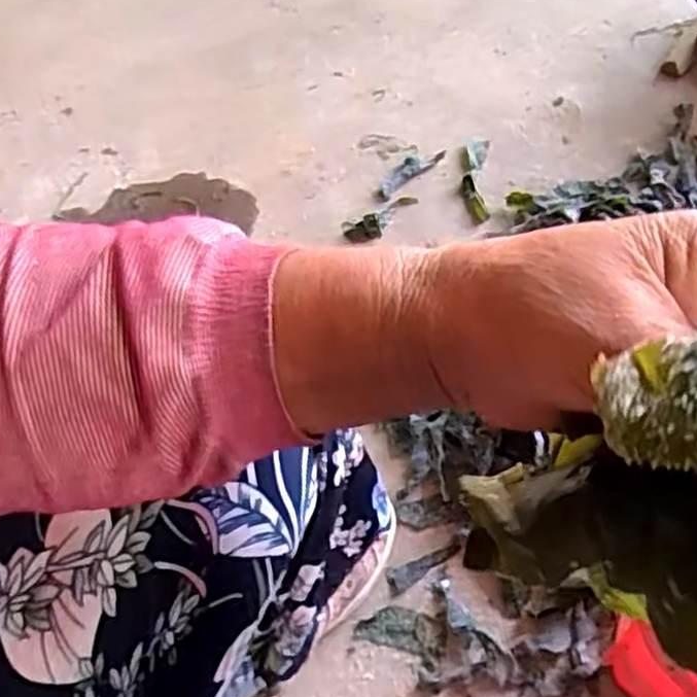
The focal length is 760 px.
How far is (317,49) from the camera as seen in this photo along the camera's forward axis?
3.271 feet

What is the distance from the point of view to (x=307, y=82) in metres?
0.970

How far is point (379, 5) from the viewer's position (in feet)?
3.428

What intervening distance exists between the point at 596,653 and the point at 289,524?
1.241ft

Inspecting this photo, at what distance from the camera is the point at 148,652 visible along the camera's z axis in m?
0.321

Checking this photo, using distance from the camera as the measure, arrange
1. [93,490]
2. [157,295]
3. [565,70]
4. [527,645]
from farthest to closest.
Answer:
[565,70]
[527,645]
[93,490]
[157,295]

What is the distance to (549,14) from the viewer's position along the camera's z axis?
985 millimetres

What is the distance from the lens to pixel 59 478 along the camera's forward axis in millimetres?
244

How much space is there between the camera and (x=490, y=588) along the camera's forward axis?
25.06 inches

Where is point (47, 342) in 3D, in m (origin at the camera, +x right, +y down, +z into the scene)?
(-0.085, -0.002, 0.228)

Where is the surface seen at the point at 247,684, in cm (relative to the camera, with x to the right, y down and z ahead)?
(-6.3, 21.6, 51.8)

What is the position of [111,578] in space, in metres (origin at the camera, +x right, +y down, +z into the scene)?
(-0.088, 0.086, 0.304)

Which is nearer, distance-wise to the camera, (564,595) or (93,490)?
(93,490)

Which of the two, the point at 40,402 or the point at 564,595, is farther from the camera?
the point at 564,595

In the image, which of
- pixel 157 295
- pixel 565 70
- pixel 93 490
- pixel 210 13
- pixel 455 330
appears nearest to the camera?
pixel 455 330

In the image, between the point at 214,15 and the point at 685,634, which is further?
the point at 214,15

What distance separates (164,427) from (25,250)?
0.072 meters

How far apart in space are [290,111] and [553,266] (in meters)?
0.848

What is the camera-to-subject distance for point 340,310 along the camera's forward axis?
0.212 m

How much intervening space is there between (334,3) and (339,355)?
967 millimetres

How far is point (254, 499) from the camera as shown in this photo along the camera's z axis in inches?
12.34

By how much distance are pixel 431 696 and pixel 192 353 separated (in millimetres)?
478

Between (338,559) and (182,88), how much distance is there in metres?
0.679
